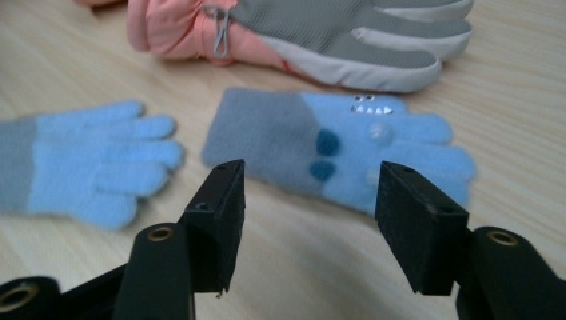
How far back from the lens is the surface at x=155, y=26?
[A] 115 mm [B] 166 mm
[B] 166 mm
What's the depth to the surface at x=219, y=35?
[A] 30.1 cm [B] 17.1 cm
[B] 17.1 cm
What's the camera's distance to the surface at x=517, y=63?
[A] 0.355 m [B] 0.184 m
[B] 0.184 m
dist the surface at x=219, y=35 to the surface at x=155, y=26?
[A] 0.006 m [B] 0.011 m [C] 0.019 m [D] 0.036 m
[D] 0.036 m
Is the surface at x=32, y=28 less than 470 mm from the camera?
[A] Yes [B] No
[A] Yes
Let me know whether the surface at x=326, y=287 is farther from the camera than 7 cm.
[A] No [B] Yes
[B] Yes
